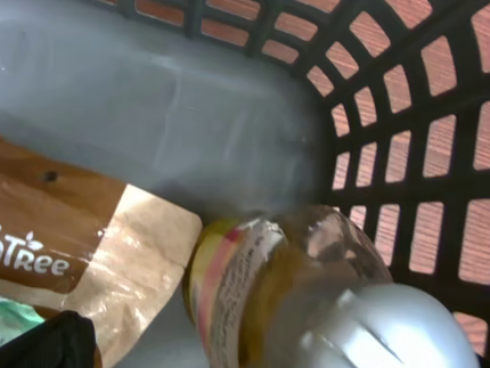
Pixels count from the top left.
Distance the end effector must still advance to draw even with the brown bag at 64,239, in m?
0.077 m
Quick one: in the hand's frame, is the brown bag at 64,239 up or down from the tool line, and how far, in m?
down by 0.020 m
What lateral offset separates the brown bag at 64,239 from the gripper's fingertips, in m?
left by 0.081 m
